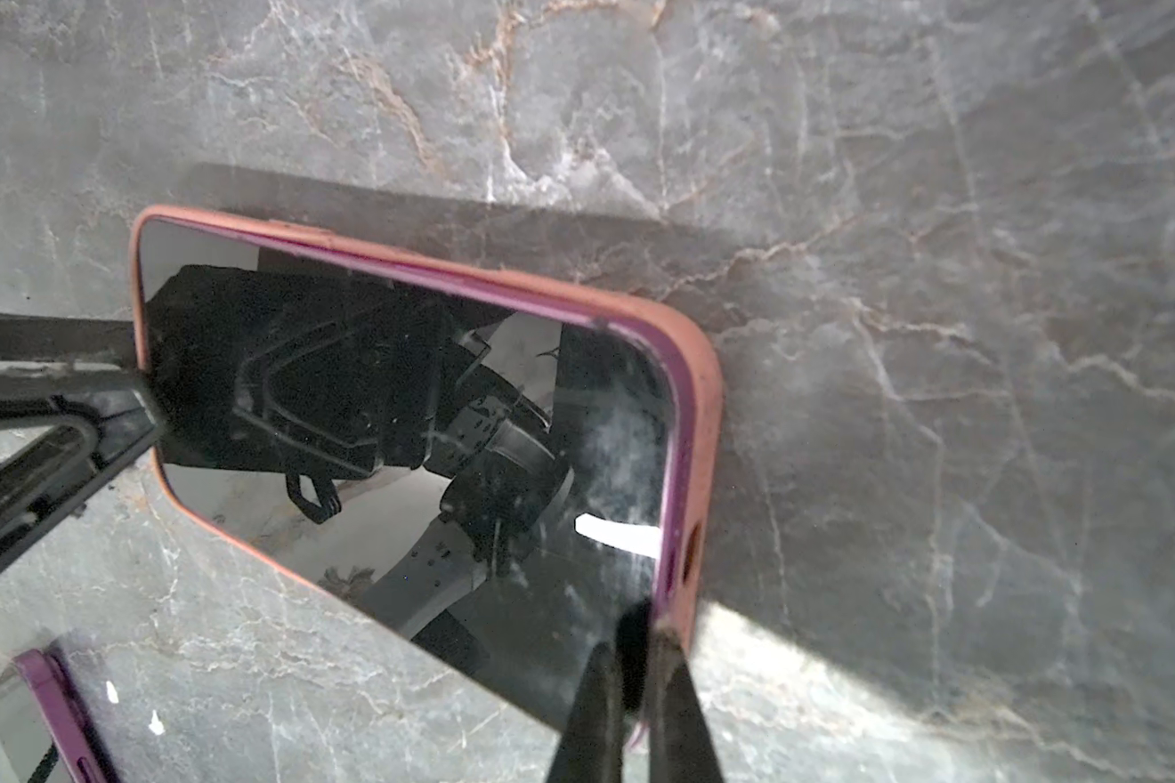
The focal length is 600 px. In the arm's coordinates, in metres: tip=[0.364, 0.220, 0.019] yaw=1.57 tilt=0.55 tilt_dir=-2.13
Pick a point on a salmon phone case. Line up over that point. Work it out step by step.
Salmon phone case: at (684, 358)
Where the gripper would land: (673, 610)
Error right in the image ≈ 0.005 m
Error up in the image ≈ 0.047 m
Image right, in the arm's axes = (cos(yaw), sin(yaw)) = (cos(1.57), sin(1.57)) = (0.001, 1.000)
Image up, in the arm's axes = (-sin(yaw), cos(yaw)) = (-1.000, 0.001)
Move = error right * image right + error up * image up = 0.005 * (0.001, 1.000) + 0.047 * (-1.000, 0.001) = (-0.047, 0.005) m
New position = tip + move = (0.364, 0.220) + (-0.047, 0.005) = (0.317, 0.225) m
Distance to move = sqrt((-0.047)^2 + 0.005^2) = 0.047 m
Lined up already (within 0.02 m)? 0.047 >= 0.02, so no
